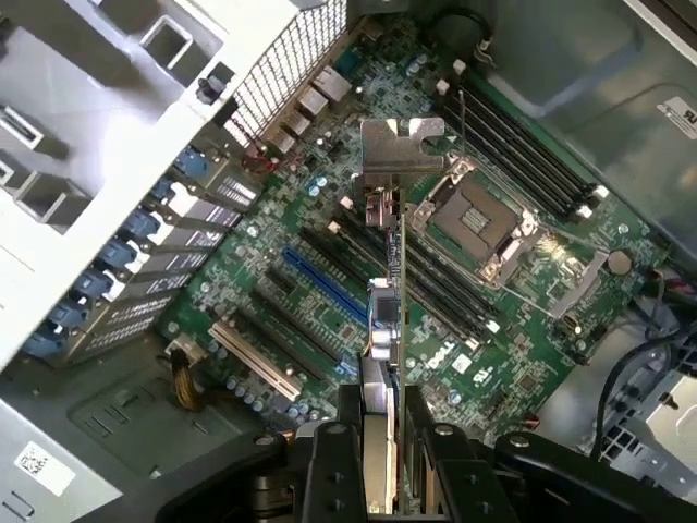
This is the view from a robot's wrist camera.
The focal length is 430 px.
How far from the camera would you say the gpu seen at 384,316 is? Measure in cm. Round it. Use a full sentence.
Answer:
The gpu seen at 384,316 sits 15 centimetres from the camera.
How far from the camera would you say the point at 649,21 is? Measure in cm. Round it. Use a full sentence.
Answer:
The point at 649,21 sits 19 centimetres from the camera.
How far from the camera would you say the point at 231,460 is? Measure in cm. Round it. Use a full sentence.
Answer:
The point at 231,460 sits 9 centimetres from the camera.
How far from the camera would you say the point at 645,83 is? Measure in cm. Round it. Use a full sentence.
Answer:
The point at 645,83 sits 24 centimetres from the camera.
How far from the camera would you say the point at 696,404 is? Measure in cm. Round it. Use a full sentence.
Answer:
The point at 696,404 sits 26 centimetres from the camera.
How far from the camera would you say the point at 431,101 is? Measure in cm. Round it. Use a full sentence.
Answer:
The point at 431,101 sits 34 centimetres from the camera.
Can you tell how far the point at 70,266 is from the camera? Measure in cm. Round it. Use a full sentence.
Answer:
The distance between the camera and the point at 70,266 comes out to 19 centimetres.
